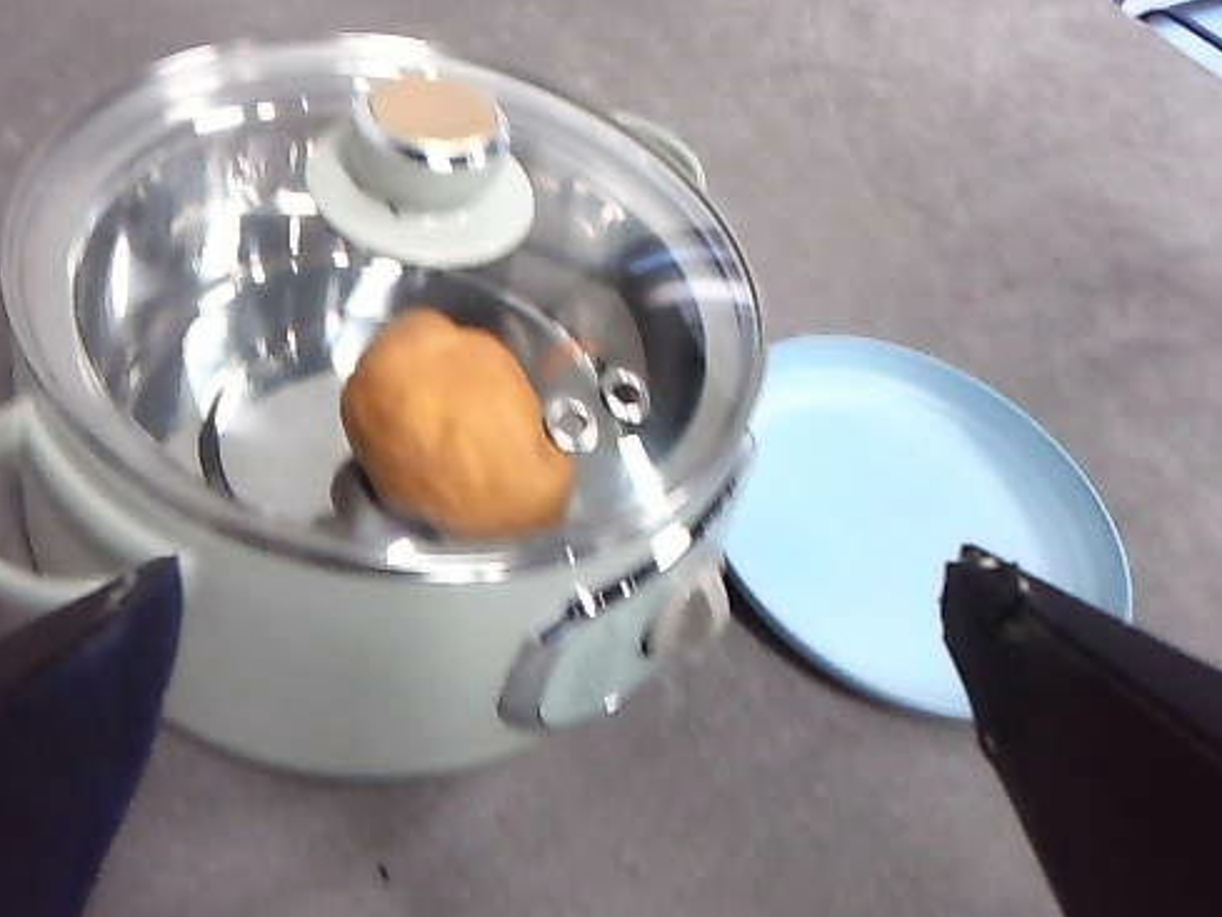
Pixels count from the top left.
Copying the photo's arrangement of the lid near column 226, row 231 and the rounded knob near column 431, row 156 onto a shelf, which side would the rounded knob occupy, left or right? right
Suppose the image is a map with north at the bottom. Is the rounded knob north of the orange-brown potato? no
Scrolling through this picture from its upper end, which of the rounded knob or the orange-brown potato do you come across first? the rounded knob
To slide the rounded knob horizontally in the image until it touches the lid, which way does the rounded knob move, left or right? left
